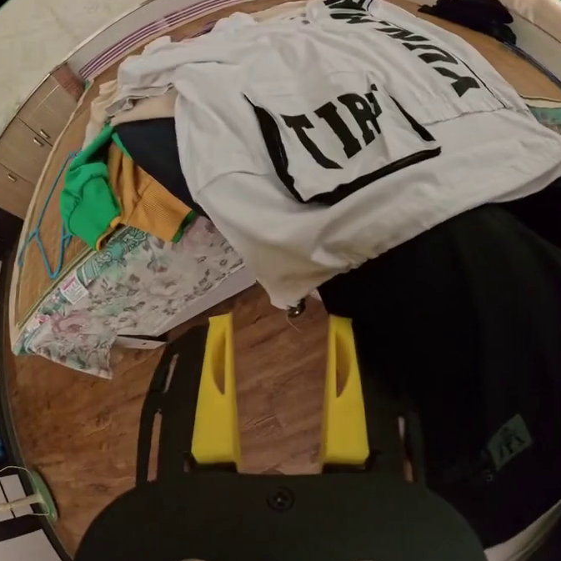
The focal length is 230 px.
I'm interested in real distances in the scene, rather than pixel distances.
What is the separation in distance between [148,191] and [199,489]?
0.306m

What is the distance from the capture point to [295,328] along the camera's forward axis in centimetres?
61.3

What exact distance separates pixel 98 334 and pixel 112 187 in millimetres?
344

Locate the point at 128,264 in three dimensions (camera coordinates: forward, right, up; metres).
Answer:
(0.326, -0.237, 0.032)

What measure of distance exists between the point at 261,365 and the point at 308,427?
20.2cm

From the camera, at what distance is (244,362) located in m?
0.609

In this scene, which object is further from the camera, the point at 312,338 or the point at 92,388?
the point at 92,388

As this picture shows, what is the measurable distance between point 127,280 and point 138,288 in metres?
0.035

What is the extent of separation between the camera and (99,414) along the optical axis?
703 mm

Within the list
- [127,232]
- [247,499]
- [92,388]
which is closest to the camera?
[247,499]

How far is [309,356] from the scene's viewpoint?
57.1cm

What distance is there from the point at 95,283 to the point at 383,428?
418 mm

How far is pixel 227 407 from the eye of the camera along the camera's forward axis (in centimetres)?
6.8

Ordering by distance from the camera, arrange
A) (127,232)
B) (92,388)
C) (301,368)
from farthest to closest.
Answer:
(92,388) > (301,368) > (127,232)

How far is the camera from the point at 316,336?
23.21 inches

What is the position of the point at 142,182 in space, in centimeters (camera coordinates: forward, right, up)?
(25.4, -17.1, 12.8)

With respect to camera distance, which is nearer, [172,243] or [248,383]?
[172,243]

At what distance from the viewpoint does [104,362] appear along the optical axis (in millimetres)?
510

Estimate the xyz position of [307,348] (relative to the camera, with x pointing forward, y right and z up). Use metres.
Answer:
(0.582, 0.069, -0.172)

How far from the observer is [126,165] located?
244 mm

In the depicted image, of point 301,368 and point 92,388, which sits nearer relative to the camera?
point 301,368

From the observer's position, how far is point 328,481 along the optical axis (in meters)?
0.042

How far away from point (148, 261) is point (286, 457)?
54.0 cm
